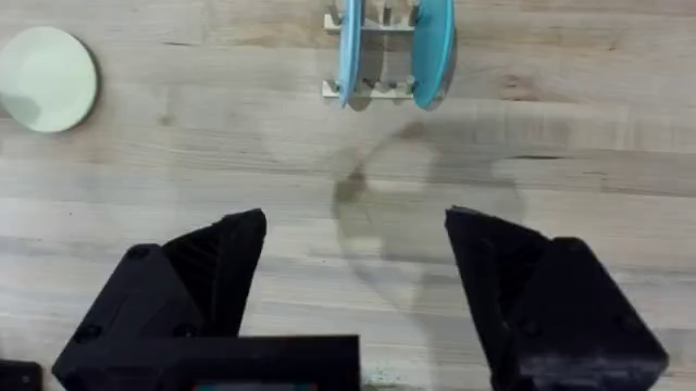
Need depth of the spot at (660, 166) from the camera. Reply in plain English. The spot at (660, 166) appears at a camera distance of 0.411 metres.
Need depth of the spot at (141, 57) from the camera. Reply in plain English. The spot at (141, 57) appears at a camera distance of 0.437 metres.
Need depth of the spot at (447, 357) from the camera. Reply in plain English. The spot at (447, 357) appears at a camera distance of 0.441 metres.
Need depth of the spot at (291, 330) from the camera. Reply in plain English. The spot at (291, 330) appears at a camera distance of 0.450 metres.
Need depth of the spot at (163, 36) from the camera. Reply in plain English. The spot at (163, 36) appears at a camera distance of 0.433 metres.
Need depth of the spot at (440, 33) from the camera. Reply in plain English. The spot at (440, 33) appears at a camera distance of 0.317 metres.
